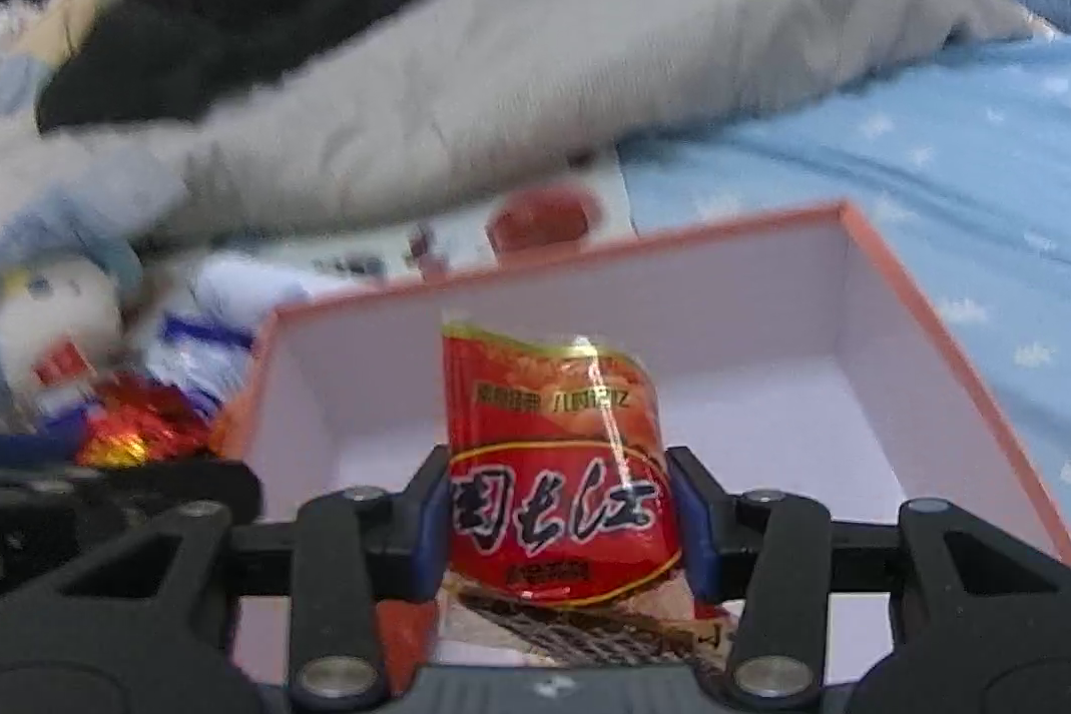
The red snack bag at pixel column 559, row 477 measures 3.7 cm across.
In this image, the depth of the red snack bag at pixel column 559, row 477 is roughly 12.2 cm.
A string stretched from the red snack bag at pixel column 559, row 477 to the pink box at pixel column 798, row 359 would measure 37.4 cm.
